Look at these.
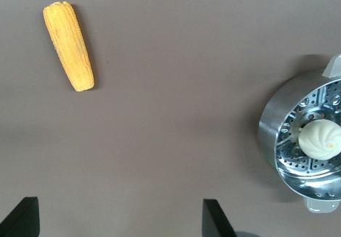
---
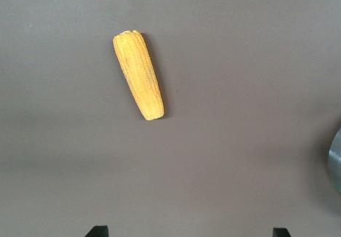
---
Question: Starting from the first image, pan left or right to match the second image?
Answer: Left.

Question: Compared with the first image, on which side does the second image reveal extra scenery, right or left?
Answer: Left.

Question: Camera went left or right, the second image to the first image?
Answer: Right.

